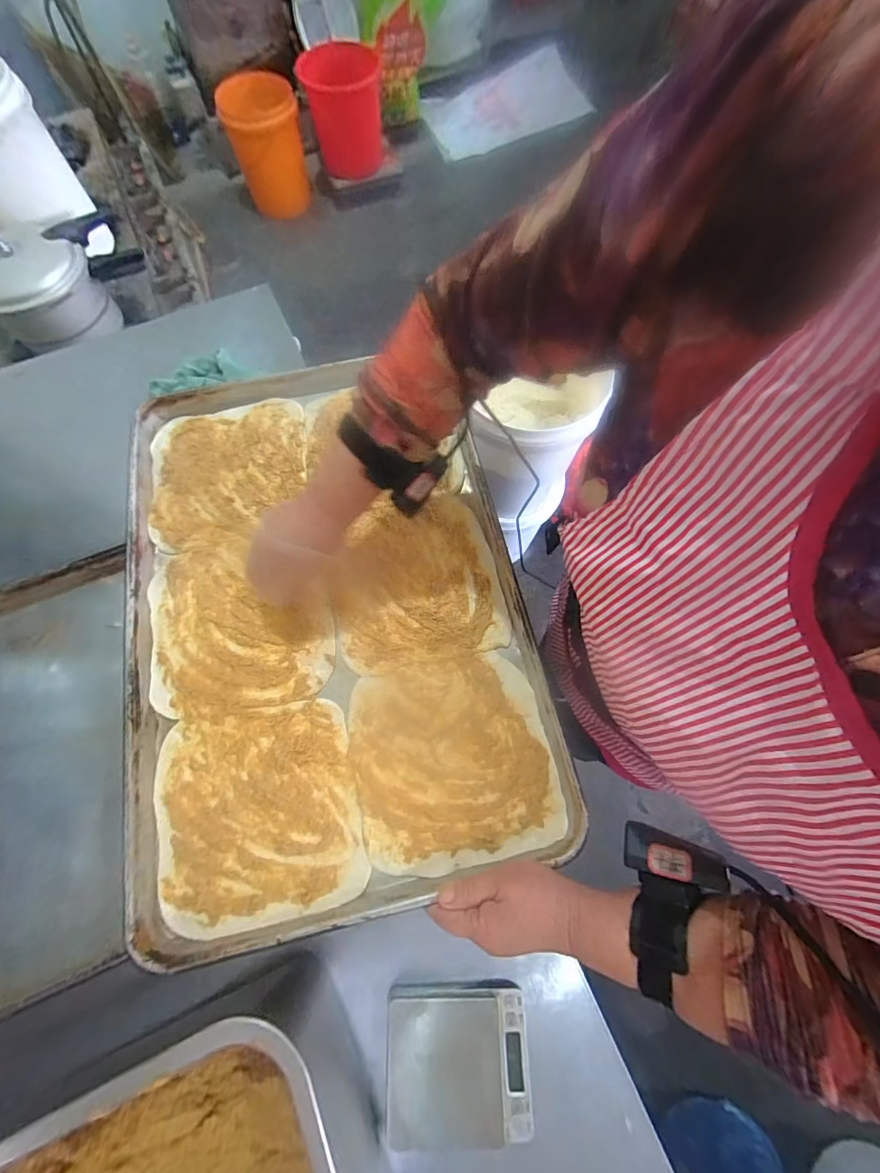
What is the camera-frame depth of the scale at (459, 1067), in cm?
37.2
